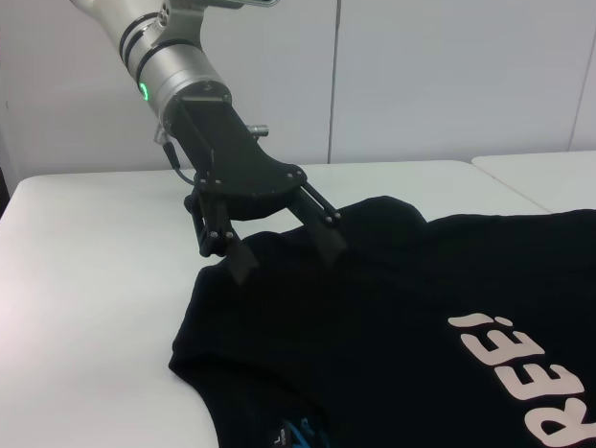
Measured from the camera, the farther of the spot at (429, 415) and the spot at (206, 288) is the spot at (206, 288).
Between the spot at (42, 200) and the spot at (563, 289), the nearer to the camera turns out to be the spot at (563, 289).
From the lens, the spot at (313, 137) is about 79.2 cm away.
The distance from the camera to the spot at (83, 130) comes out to 71.8 cm.
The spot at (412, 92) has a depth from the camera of 79.6 cm.
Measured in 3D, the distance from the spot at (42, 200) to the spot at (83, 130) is 11.8 cm.
